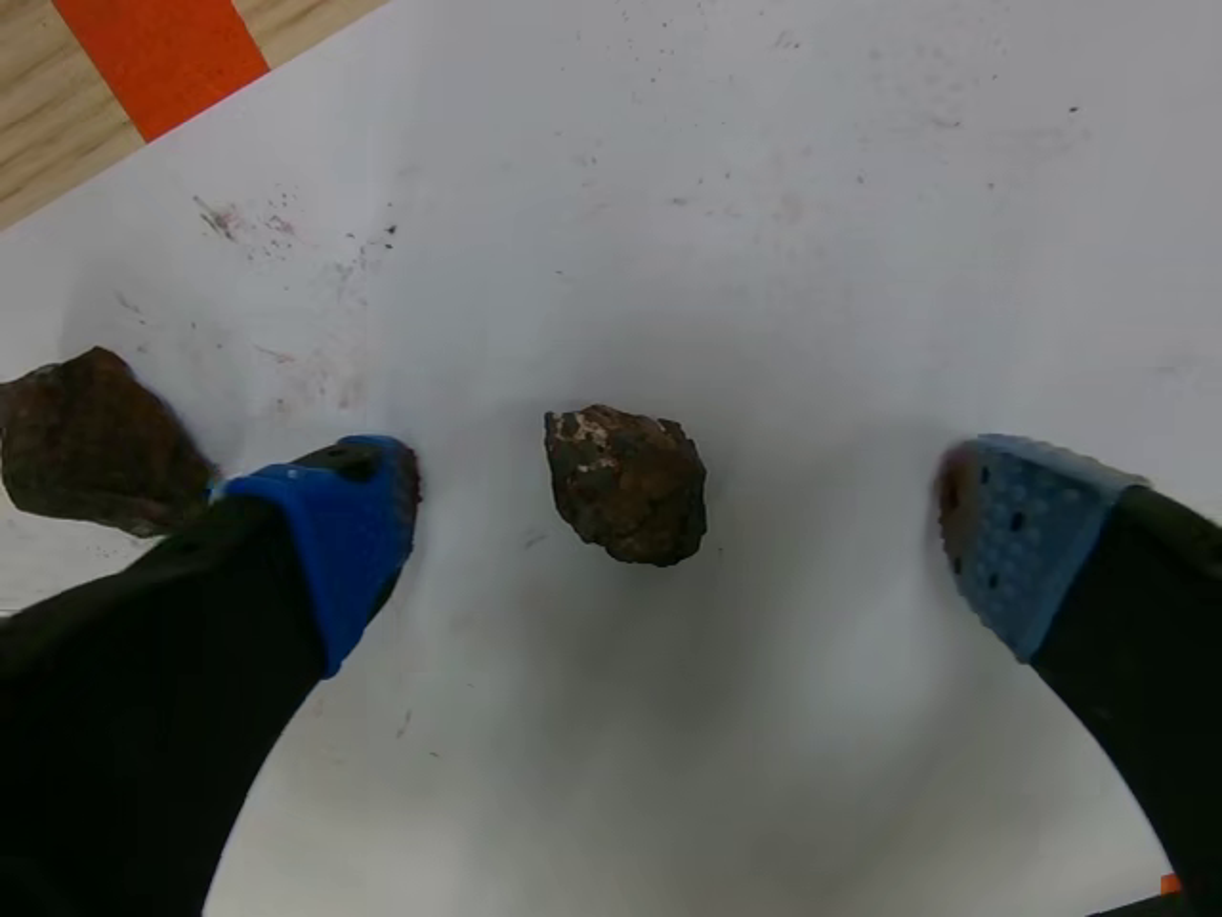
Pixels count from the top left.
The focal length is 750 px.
Would tapping the white paper near (802, 230) from the left move it closer to the middle of the image? Return JSON.
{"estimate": "no"}

To slide the white paper near (802, 230) toward the centre of the photo, which side of it should I push, left or right? Return JSON.
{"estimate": "right"}

